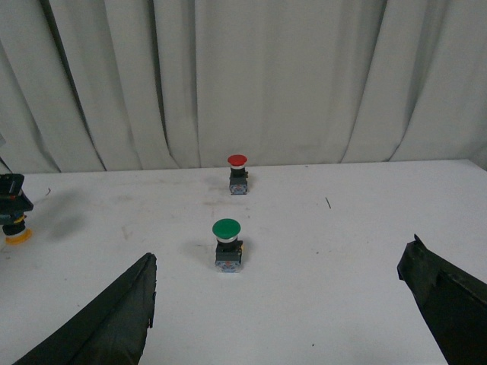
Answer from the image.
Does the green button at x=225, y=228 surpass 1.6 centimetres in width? yes
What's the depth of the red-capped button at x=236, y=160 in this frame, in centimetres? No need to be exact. The depth is 59 centimetres.
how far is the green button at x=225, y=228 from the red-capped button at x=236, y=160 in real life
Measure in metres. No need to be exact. Approximately 0.20 metres.
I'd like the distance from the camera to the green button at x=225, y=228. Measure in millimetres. Around 416 millimetres.
